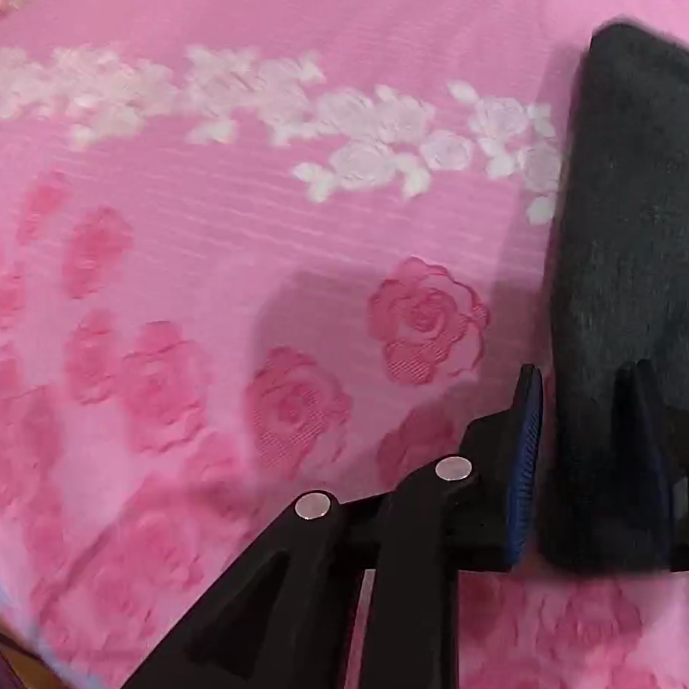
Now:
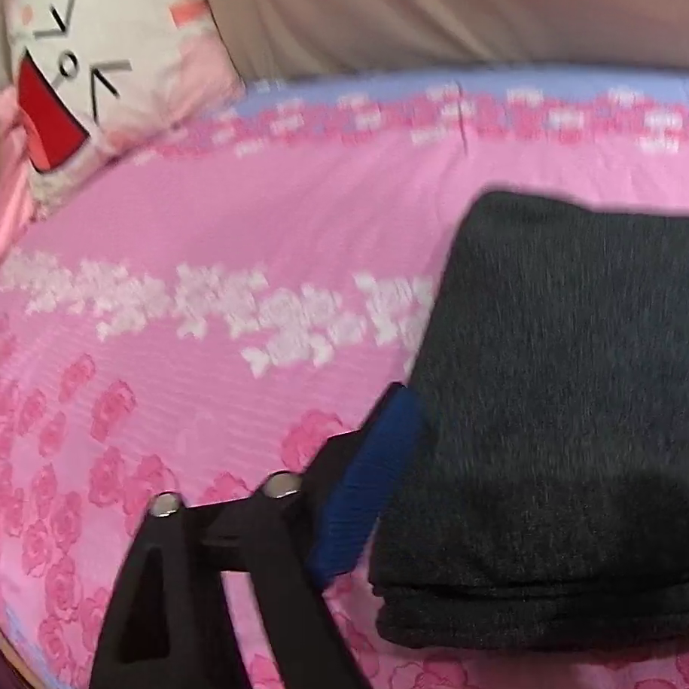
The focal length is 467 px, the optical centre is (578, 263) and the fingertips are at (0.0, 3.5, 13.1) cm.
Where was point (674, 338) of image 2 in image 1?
out of view
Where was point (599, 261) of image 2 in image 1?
out of view
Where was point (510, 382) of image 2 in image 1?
[687, 267]
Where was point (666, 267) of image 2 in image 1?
out of view
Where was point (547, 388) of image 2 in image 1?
out of view
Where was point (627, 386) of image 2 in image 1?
out of view
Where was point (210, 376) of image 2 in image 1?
[245, 198]
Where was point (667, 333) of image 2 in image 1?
out of view
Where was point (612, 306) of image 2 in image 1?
out of view
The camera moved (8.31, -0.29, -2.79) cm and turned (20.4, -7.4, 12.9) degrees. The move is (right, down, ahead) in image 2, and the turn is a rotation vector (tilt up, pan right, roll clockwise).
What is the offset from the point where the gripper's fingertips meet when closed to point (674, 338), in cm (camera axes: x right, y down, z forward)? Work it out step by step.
Match in image 1: out of view, so can't triangulate
Estimated depth ≈ 17.1 cm
Right of the camera = (x - centre x) · depth / focal length = (674 - 578) · 17.1 / 467 = 3.5 cm
Down from the camera = (y - centre y) · depth / focal length = (338 - 263) · 17.1 / 467 = 2.7 cm
From the fingertips = (right, down, depth) - fingertips = (3.5, 2.7, 17.1) - (0.0, 3.5, 13.1) = (3.5, -0.8, 4.0) cm
Between the fingers? no
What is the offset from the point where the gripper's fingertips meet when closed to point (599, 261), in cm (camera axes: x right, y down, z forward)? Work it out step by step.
Match in image 1: out of view, so can't triangulate
Estimated depth ≈ 20.1 cm
Right of the camera = (x - centre x) · depth / focal length = (599 - 578) · 20.1 / 467 = 0.9 cm
Down from the camera = (y - centre y) · depth / focal length = (261 - 263) · 20.1 / 467 = -0.1 cm
From the fingertips = (right, down, depth) - fingertips = (0.9, -0.1, 20.1) - (0.0, 3.5, 13.1) = (0.9, -3.6, 7.0) cm
Between the fingers? no
